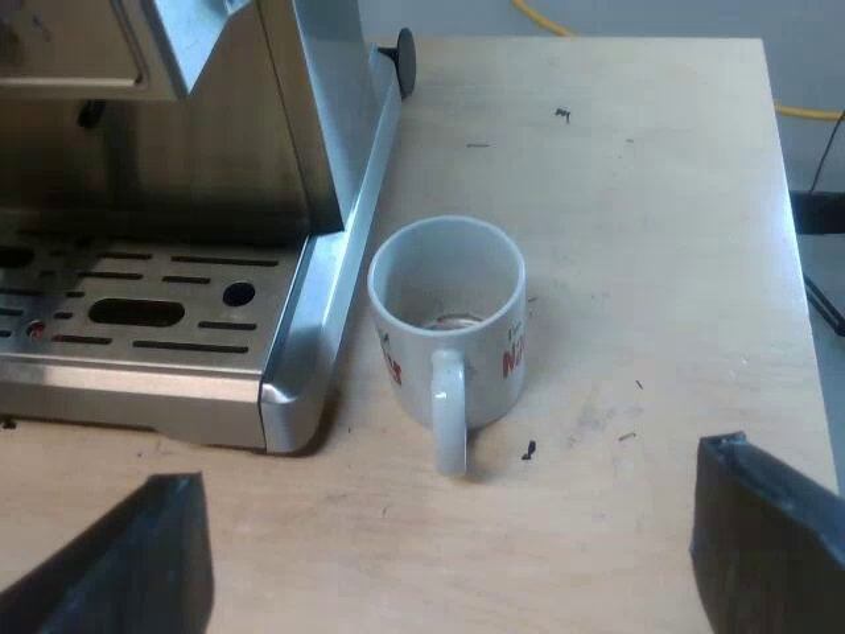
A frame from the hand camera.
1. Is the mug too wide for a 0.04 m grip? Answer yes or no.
yes
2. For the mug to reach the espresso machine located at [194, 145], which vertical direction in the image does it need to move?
up
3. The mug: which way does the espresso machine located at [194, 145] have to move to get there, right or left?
right
